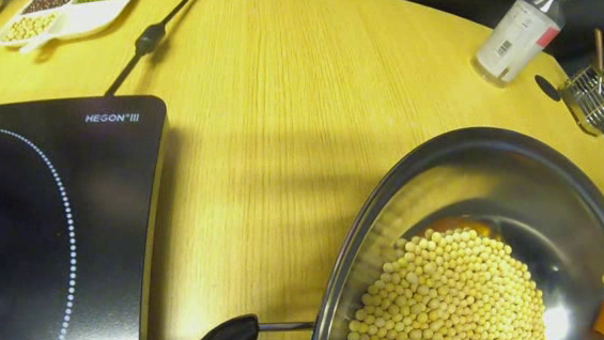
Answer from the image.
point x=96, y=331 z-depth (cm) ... 11.9
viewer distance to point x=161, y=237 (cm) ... 18.9
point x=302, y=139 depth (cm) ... 24.9
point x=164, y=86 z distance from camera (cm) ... 25.2
